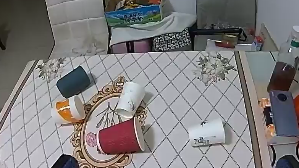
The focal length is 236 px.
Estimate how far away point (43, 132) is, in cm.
63.5
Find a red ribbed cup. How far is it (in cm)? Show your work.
Position in the image: (121, 136)
Endpoints: (114, 124), (124, 154)
Size in pixels = √((124 − 114)² + (154 − 124)²) = 32 px
Physical size ≈ 7.7 cm
Depth = focal length × physical size / size in pixels = 236 × 7.7 / 32 = 56.8 cm
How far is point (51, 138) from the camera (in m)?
0.62
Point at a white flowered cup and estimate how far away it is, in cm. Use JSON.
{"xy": [130, 99], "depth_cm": 65.4}
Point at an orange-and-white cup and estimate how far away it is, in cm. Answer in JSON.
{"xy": [68, 110], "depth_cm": 61.6}
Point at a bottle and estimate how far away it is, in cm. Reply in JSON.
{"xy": [285, 64], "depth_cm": 65.1}
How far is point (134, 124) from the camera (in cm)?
55.8
